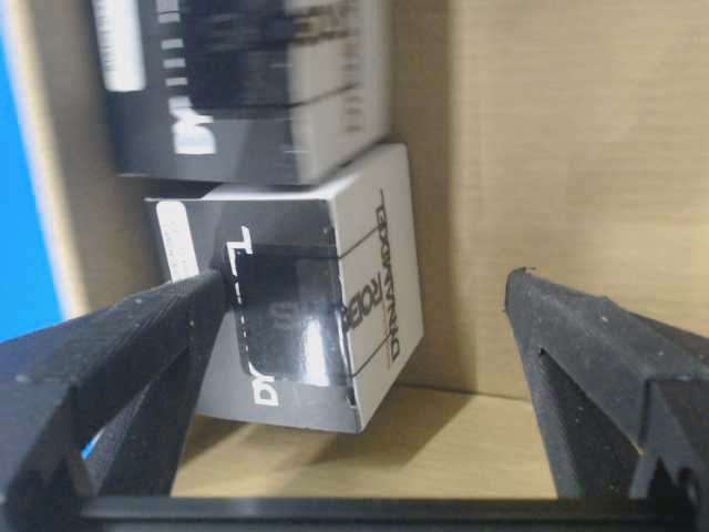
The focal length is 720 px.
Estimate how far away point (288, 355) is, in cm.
16.7
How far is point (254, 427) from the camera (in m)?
0.21
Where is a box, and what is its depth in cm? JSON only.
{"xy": [229, 91], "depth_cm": 14.9}
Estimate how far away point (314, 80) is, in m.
0.16
